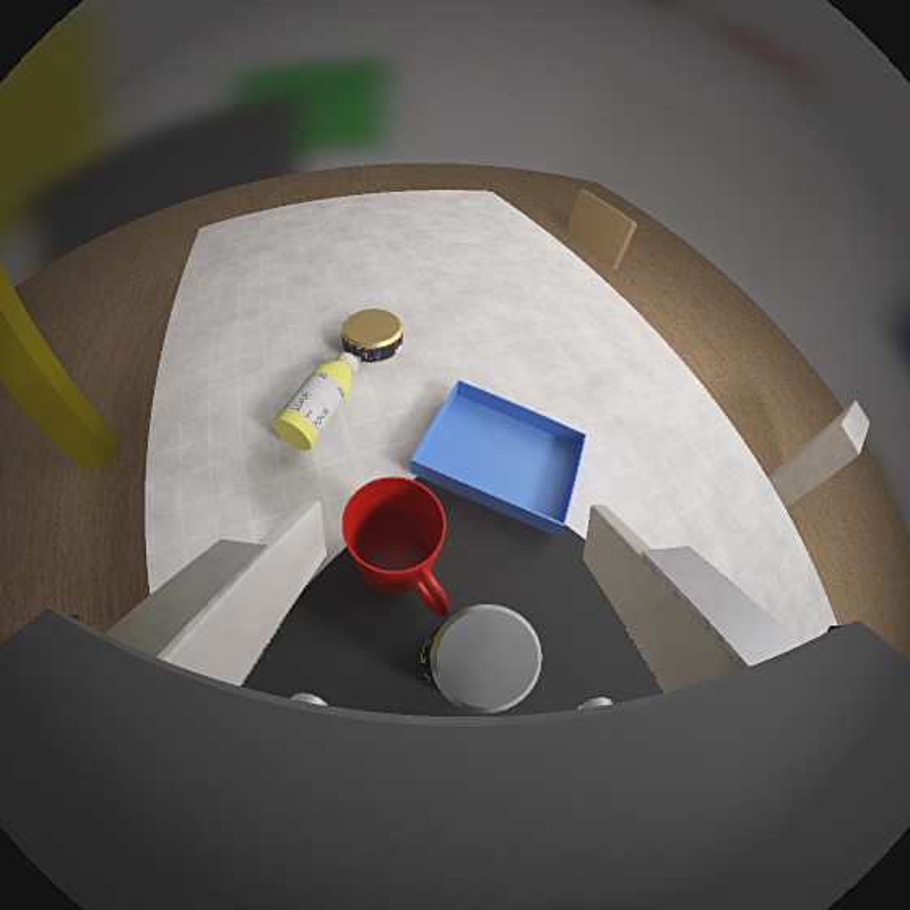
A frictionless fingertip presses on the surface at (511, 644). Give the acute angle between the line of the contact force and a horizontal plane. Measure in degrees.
approximately 90 deg

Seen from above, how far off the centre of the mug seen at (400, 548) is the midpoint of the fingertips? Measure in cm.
approximately 6 cm

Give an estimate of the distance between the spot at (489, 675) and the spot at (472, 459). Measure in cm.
approximately 25 cm

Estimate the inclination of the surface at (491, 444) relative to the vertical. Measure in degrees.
approximately 90 deg

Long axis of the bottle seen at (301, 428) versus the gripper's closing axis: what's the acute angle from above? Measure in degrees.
approximately 70 deg

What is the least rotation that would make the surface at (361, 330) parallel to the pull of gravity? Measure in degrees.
approximately 90 deg

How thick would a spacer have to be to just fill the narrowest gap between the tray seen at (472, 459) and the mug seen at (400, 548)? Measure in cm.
approximately 5 cm

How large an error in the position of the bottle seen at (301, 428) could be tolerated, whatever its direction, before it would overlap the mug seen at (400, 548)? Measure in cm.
approximately 11 cm

